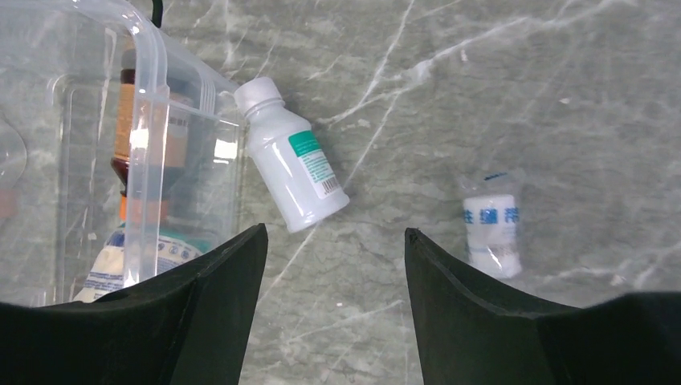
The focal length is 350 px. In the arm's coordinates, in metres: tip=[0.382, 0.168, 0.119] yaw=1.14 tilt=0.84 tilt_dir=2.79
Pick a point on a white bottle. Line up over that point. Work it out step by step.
White bottle: pixel (282, 146)
Spot straight below the gripper: (353, 211)
Offset right in the image: about -0.041 m
Offset up in the image: about 0.044 m
Image right, in the arm's axes = (cos(yaw), sin(yaw)) = (cos(1.14), sin(1.14)) = (0.418, 0.909)
Image up, in the arm's axes = (-sin(yaw), cos(yaw)) = (-0.909, 0.418)
Move = offset right * image right + offset up * image up = -0.041 * (0.418, 0.909) + 0.044 * (-0.909, 0.418) = (-0.057, -0.019) m
New position = tip + move = (0.382, 0.168) + (-0.057, -0.019) = (0.325, 0.149) m
Distance to move = sqrt((-0.057)^2 + (-0.019)^2) = 0.060 m
Lined up already (within 0.02 m)? 0.060 >= 0.02, so no
